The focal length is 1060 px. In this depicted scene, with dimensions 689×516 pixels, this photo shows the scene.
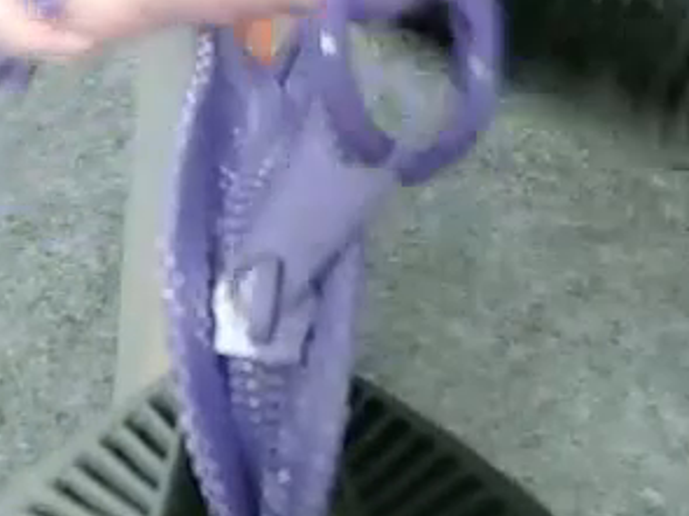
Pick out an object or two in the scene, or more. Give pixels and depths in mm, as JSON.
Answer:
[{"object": "small silver zipper slider", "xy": [253, 307], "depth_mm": 101}, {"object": "purple fabric pouch", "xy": [283, 183], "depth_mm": 102}]

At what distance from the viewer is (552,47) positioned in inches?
4.44

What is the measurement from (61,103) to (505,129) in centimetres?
14.3

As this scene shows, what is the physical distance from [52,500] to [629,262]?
241 mm

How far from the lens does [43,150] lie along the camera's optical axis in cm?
33.3

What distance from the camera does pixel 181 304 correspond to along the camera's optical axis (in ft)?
0.338

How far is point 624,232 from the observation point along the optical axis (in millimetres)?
318

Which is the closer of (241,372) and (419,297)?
(241,372)

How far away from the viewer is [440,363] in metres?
0.293

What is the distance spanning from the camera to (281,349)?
0.102 meters

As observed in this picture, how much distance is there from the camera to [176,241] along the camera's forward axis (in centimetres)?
10.4

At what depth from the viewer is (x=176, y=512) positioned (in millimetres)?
103

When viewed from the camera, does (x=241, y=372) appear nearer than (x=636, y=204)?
Yes

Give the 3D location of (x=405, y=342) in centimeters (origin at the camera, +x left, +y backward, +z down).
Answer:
(-1.7, -29.5, 2.3)

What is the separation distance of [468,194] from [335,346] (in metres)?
0.220

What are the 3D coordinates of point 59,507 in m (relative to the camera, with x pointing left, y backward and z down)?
(0.026, -0.099, 0.023)
